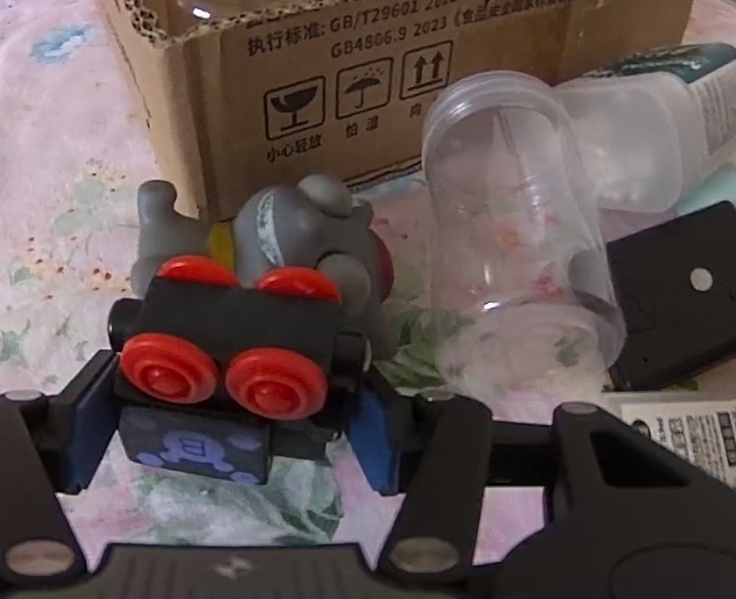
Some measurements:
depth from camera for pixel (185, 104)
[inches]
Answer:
6.6 in.
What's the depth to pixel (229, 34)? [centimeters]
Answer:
15.8 cm.
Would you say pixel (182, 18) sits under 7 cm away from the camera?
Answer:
No.
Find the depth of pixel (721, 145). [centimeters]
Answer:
20.4 cm.
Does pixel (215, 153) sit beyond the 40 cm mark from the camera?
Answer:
No.
